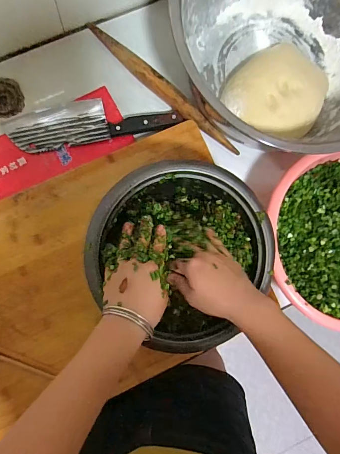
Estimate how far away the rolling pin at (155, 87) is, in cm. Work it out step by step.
Opposite edges: (87, 26), (238, 150)
Actual span ≈ 33.8 cm
Apparent span = √((238 - 87)² + (150 - 26)²) = 195 px
Focal length ≈ 330 px
Depth = focal length × actual span / apparent span = 330 × 33.8 / 195 = 57.2 cm
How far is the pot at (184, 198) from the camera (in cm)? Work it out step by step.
Opposite edges: (178, 160), (178, 353)
Actual span ≈ 28.5 cm
Apparent span = 353 - 160 = 193 px
Depth = focal length × actual span / apparent span = 330 × 28.5 / 193 = 48.7 cm
